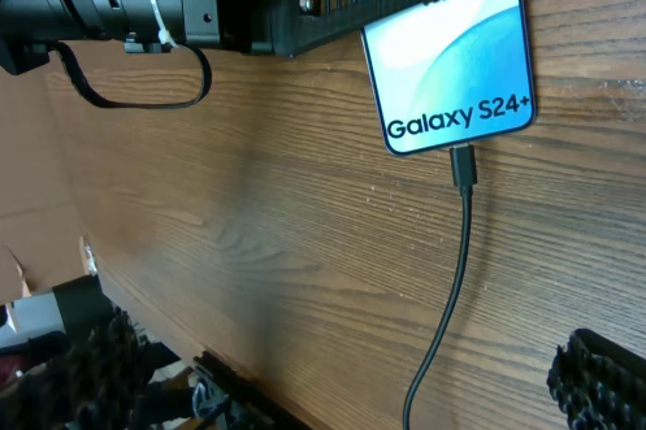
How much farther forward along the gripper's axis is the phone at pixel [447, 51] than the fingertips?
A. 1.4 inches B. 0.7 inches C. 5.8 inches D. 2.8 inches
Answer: C
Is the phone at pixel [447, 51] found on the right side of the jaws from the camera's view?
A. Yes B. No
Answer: A
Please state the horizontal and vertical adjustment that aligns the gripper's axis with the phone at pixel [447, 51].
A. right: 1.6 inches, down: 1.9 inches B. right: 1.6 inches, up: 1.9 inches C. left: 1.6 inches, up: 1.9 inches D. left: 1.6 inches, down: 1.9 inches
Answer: B
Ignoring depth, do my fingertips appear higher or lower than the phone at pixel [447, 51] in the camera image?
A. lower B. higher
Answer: A
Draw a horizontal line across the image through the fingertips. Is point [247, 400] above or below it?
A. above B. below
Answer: B
